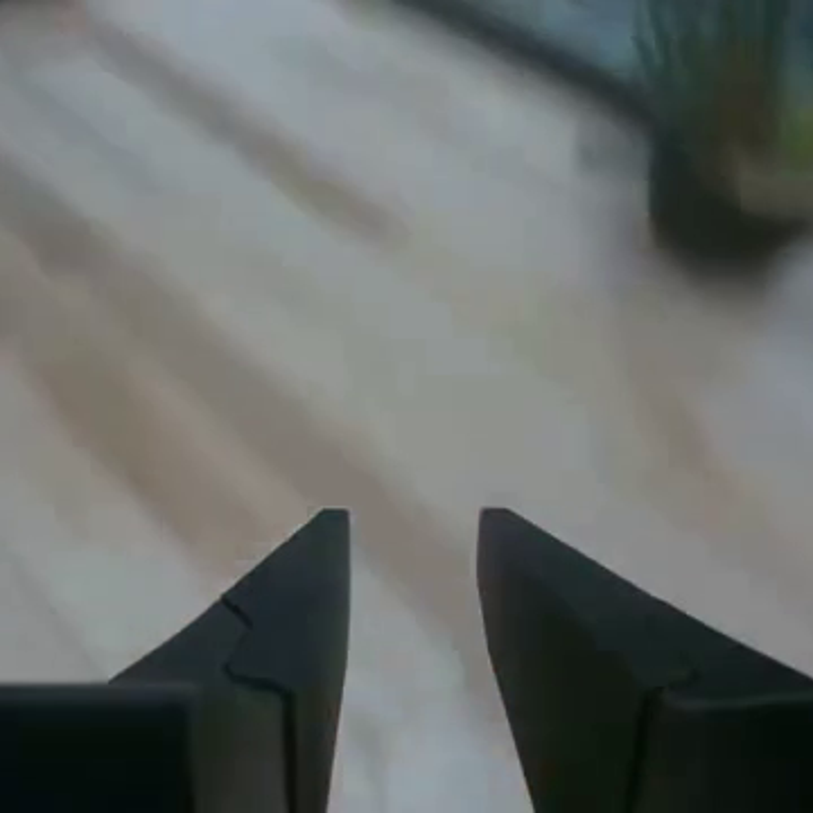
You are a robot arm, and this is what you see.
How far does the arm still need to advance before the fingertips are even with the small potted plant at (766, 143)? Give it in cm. Roughly 26.3cm ahead of the tips.
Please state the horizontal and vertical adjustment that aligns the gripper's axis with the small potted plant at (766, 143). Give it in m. It's 0.182m to the right and 0.053m up.
